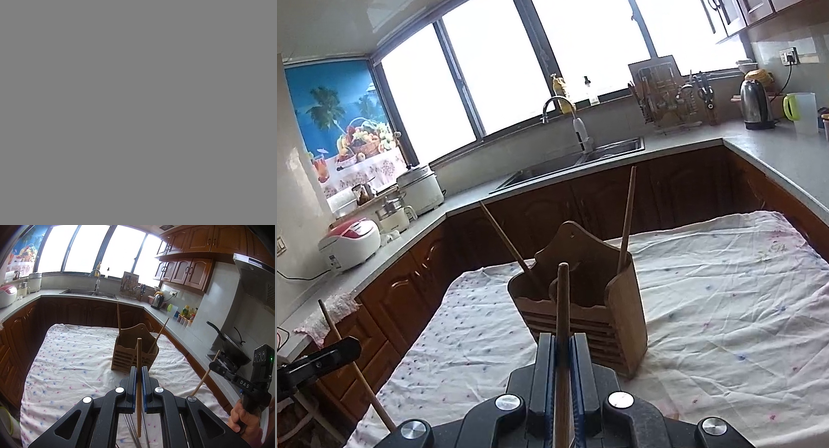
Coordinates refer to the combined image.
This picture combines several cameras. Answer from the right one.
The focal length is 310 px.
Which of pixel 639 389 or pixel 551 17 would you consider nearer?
pixel 639 389

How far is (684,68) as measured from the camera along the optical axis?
5.244ft

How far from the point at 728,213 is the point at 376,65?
267.1cm

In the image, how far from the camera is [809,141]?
730 mm

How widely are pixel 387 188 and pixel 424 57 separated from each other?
3.365 ft

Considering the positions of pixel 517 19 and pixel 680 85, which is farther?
pixel 517 19

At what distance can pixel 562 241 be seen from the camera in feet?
1.238

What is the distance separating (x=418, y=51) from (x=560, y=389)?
2.507 metres

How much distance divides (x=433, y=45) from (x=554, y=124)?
114.6cm

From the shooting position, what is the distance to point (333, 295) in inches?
37.05

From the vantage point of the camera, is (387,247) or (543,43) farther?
(543,43)

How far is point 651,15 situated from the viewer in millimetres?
1513

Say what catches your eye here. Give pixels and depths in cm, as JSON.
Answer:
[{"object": "wooden utensil holder", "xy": [582, 314], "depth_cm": 31.9}]

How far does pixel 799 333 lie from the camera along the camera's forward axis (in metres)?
0.267

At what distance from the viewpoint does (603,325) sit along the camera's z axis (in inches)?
12.27

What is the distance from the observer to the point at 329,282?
117.1 cm

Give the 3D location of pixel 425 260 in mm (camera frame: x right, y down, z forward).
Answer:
(-614, 167, 1372)

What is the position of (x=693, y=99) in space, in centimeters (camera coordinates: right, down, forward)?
(74.0, -68.8, 143.2)
